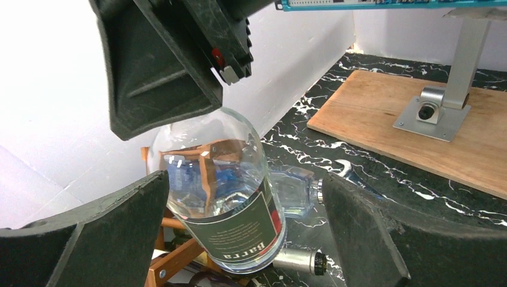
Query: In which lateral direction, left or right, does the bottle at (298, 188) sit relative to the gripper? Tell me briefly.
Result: Right, judging by the image.
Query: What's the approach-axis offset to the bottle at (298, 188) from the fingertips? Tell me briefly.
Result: Around 8.7 centimetres to go.
